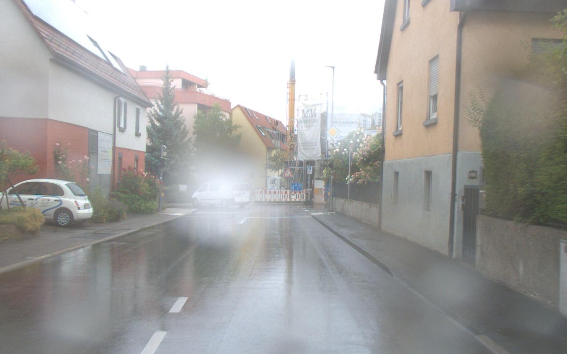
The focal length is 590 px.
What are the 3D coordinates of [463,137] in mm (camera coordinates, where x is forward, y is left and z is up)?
(11541, -3517, 735)

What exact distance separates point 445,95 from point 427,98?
1524mm

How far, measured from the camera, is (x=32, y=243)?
14.9 m

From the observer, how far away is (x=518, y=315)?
6.94m

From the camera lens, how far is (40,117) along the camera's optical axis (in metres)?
22.6

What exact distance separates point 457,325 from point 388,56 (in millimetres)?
13761

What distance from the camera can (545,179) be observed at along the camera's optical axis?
7.47 metres

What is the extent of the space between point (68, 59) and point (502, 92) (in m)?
18.4

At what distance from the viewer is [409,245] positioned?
14.2 meters

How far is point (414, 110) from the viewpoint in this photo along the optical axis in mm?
15743

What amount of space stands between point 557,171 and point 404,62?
10.2 metres

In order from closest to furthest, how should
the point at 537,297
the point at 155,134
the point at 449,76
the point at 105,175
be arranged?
the point at 537,297 < the point at 449,76 < the point at 105,175 < the point at 155,134

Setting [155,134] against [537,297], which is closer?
[537,297]

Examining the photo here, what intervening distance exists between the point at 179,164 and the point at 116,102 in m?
22.7

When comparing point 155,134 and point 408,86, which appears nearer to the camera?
point 408,86

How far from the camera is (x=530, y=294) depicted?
8.02 metres

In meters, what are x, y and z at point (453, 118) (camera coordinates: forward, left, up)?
(12.22, -3.52, 1.15)

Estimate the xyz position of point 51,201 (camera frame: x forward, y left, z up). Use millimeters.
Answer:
(20408, 7930, -810)

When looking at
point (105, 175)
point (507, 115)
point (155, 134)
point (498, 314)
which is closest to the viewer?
point (498, 314)

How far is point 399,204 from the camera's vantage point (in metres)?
17.1

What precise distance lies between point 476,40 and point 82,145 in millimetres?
19515

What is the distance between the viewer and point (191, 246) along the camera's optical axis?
54024 mm

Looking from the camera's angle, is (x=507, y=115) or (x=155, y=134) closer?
(x=507, y=115)
